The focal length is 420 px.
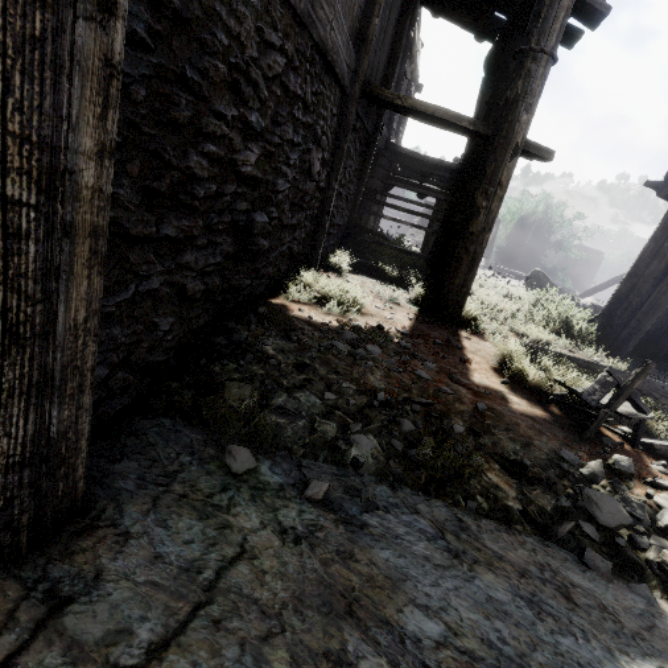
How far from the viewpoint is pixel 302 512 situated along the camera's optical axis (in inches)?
79.1

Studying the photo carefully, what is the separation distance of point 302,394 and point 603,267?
289 ft

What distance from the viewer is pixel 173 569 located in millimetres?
1481

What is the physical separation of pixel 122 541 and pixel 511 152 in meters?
5.78

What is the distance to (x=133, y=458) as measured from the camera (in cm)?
205

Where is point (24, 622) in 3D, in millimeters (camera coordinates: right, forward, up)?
(-895, 1150, -835)

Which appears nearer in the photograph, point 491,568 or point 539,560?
point 491,568

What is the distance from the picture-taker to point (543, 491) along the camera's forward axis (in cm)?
279

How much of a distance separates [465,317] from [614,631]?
4.65 m

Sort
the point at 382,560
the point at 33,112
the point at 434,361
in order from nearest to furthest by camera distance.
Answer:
the point at 33,112
the point at 382,560
the point at 434,361

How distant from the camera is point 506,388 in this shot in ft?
13.4

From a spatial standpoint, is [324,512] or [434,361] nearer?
[324,512]

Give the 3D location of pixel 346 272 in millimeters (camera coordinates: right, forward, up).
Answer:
(207, 7388, 1037)

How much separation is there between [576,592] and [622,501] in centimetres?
96

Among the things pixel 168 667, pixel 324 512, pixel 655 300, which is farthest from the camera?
pixel 655 300

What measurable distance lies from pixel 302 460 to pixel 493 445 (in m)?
1.47

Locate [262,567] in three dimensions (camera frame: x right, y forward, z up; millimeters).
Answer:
(-284, 1605, -920)

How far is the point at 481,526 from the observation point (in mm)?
2395

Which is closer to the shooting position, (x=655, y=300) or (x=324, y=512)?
(x=324, y=512)

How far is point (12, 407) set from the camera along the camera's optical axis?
3.86 feet

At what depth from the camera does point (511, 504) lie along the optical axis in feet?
8.57

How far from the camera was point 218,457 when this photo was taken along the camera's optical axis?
228 centimetres

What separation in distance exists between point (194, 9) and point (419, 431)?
2.66 metres
